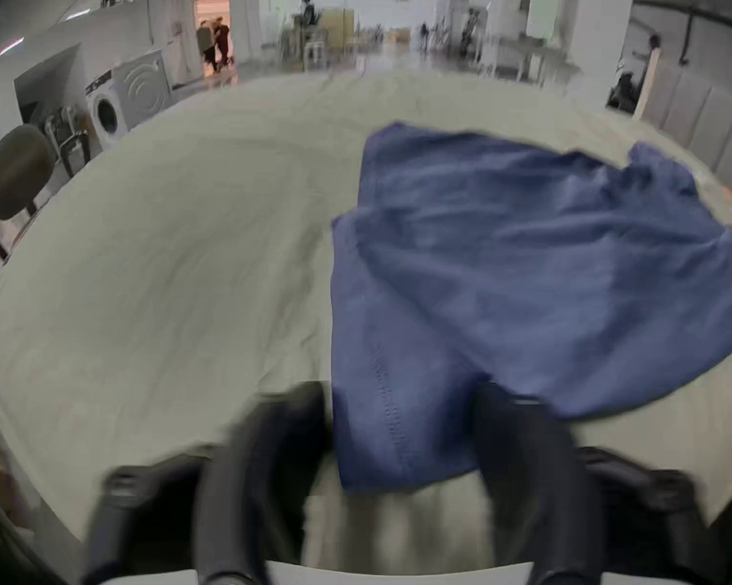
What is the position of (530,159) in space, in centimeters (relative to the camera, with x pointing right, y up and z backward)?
(16.1, 13.1, -21.7)

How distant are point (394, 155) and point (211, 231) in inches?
6.79

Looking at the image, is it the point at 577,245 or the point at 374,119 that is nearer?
the point at 577,245

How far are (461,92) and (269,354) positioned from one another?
1.965 ft

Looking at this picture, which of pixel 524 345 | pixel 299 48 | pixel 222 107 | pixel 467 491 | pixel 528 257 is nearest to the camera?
pixel 467 491

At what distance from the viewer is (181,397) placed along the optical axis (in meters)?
0.120

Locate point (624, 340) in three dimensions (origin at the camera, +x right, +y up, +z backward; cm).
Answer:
(16.9, -3.8, -12.6)

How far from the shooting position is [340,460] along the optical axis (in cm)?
11.7

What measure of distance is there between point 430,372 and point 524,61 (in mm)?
5274

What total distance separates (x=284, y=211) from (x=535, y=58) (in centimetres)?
491.6

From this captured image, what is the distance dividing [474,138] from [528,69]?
5.013 m

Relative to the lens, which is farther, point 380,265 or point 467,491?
point 380,265

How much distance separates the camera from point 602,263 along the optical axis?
0.528 ft

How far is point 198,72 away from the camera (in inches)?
173.19

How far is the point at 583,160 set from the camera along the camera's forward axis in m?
0.224

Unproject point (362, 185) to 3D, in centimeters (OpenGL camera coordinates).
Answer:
(-0.4, 8.6, -21.3)

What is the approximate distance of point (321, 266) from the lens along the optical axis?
167 mm

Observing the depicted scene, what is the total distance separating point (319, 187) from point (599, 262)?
0.242m

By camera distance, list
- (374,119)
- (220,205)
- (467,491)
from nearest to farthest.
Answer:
(467,491)
(220,205)
(374,119)

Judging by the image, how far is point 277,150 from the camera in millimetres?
284

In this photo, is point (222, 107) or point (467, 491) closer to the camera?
point (467, 491)

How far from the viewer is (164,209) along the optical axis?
233mm

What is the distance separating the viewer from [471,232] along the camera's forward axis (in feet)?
0.626
